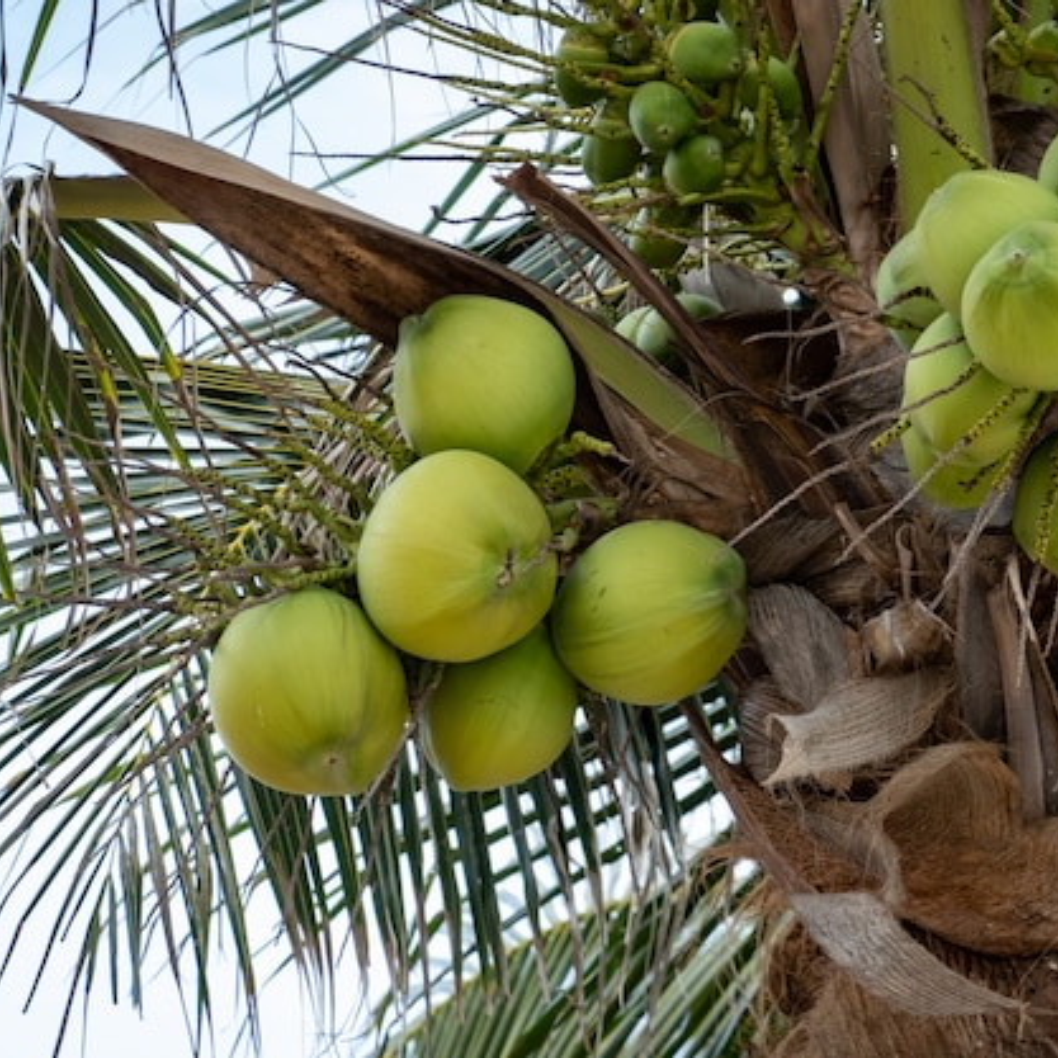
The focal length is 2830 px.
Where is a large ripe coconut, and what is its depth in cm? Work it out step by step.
Position in the image: (457, 559)
Endpoints: (437, 660), (478, 452)
Span in pixels = √((478 - 437)² + (660 - 452)²) = 212 px
True span ≈ 20.6 cm
Distance = focal length · true span / span in pixels = 2830 · 20.6 / 212 = 275.0 cm
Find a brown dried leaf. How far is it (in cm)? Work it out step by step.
Position in the image: (891, 957)
Endpoints: (792, 896), (1005, 1011)
Span in pixels = √((1005 - 792)² + (1011 - 896)²) = 242 px
True span ≈ 24.2 cm
Distance = focal length · true span / span in pixels = 2830 · 24.2 / 242 = 283.0 cm
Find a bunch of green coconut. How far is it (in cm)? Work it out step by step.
Position in the image: (473, 589)
Endpoints: (275, 787), (574, 402)
Span in pixels = √((574 - 275)² + (787 - 402)²) = 487 px
True span ≈ 49.4 cm
Distance = focal length · true span / span in pixels = 2830 · 49.4 / 487 = 287.1 cm
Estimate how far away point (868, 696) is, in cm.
292.1
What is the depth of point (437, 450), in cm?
288.7
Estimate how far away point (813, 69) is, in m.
3.145
